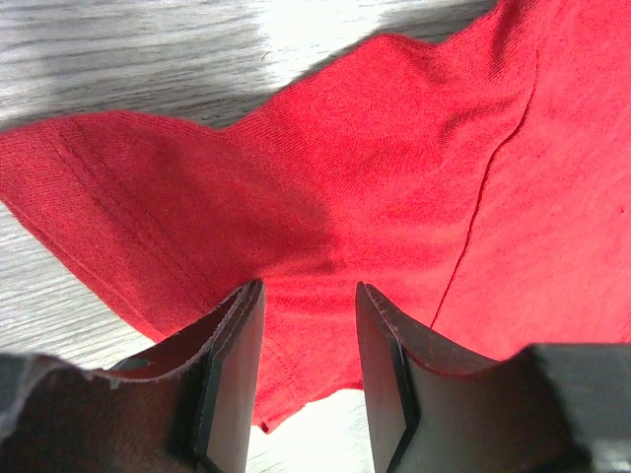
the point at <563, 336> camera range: 30.9 centimeters
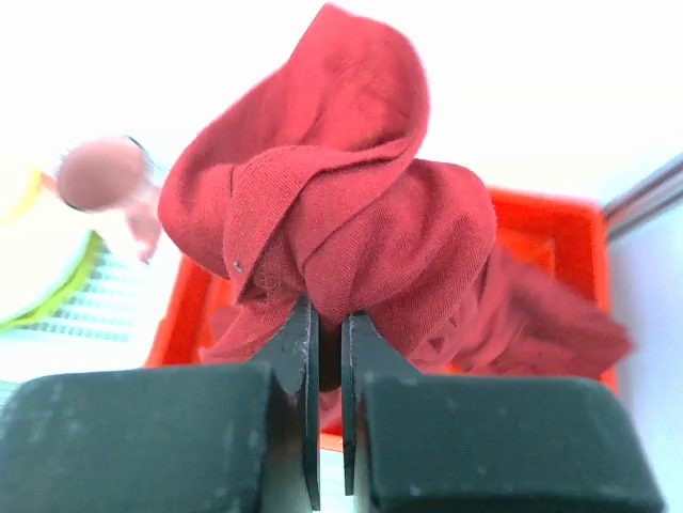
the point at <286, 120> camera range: 14.8 centimeters
